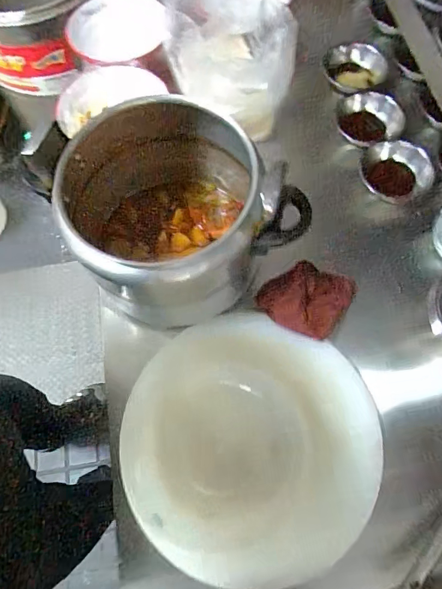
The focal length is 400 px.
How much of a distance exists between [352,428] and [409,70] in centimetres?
66.4

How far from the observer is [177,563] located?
1.676 ft

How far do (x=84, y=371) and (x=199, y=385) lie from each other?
38.07 inches

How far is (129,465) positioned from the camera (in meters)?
0.538

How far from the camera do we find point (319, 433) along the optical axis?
55.7cm

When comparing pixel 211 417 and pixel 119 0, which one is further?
pixel 119 0

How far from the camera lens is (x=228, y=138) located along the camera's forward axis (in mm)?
613

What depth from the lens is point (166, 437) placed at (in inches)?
22.05

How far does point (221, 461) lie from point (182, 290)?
248 mm

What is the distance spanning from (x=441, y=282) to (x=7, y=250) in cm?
149.8

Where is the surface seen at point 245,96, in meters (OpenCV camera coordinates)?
(0.042, -0.335, 0.682)

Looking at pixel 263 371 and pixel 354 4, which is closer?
pixel 263 371

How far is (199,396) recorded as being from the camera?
574 millimetres

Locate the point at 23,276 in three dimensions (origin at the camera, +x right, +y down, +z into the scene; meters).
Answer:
(-0.742, -0.067, 1.512)

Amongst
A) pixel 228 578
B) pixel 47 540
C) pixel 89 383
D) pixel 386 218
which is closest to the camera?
pixel 228 578

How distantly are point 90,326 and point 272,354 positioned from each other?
1.044 meters

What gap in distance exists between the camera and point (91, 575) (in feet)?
3.792

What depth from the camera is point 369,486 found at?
52.6 centimetres

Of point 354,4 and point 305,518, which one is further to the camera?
point 354,4

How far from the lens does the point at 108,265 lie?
47.4 cm

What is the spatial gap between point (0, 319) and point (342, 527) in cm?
134.9

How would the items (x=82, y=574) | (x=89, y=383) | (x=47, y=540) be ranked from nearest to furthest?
(x=47, y=540)
(x=82, y=574)
(x=89, y=383)

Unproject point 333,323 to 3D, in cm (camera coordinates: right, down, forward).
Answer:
(17.7, 4.5, 63.6)
